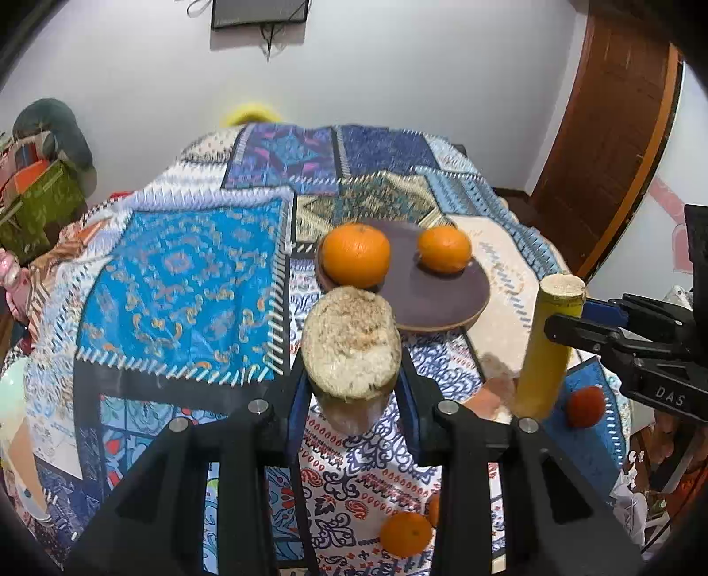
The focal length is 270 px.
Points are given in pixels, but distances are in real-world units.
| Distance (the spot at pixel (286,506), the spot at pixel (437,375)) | 16.4 centimetres |
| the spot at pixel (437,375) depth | 22.4 centimetres |
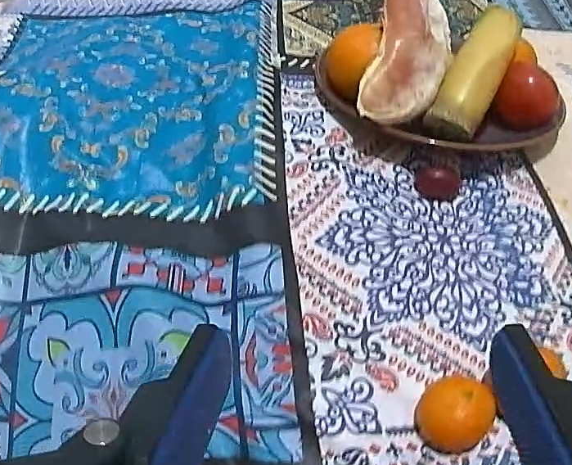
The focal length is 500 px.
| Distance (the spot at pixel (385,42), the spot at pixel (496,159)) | 11.0 centimetres |
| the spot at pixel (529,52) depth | 34.3 centimetres |
